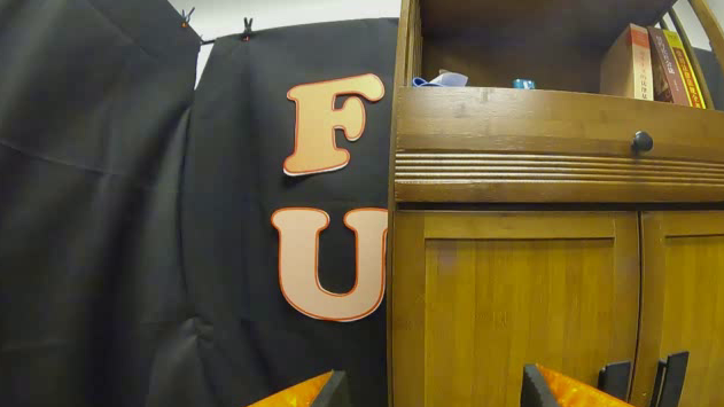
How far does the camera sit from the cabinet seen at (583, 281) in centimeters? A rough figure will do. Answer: 34 centimeters.
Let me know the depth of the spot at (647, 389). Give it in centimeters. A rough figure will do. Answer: 29 centimeters.
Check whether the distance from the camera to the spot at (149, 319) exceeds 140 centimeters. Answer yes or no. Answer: No.
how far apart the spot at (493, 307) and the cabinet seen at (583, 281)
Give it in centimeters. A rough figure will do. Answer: 11 centimeters.
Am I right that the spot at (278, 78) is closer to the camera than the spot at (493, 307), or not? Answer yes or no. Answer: No.
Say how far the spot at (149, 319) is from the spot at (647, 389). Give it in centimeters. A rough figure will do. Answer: 97 centimeters.
